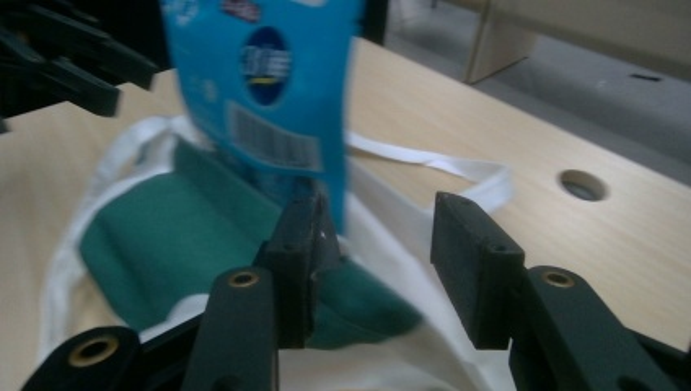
How far back from the lens is pixel (479,48)? Tell me briefly. Answer: About 1789 mm.
How far away from the viewer does pixel (455,256) sit? Tell me briefly. Answer: 86 mm.
Going by depth from the camera, is pixel (72,310) the nearer one relative to pixel (452,26)? Answer: Yep.
Seen from the camera, which is farther off, pixel (662,209) or pixel (123,310)? Answer in a sentence. Answer: Pixel (662,209), it's more distant.
Tell me the distance from the viewpoint to pixel (479,52). Tell me briefly. Answer: Looks like 1812 mm.
How far is pixel (479,48) to pixel (123,310)? Answer in a sentence. Answer: The distance is about 1933 mm.
If you stretched a string from pixel (72,310) straight to pixel (662,209), how long would it be? Tell me briefly. Answer: Just about 558 mm.
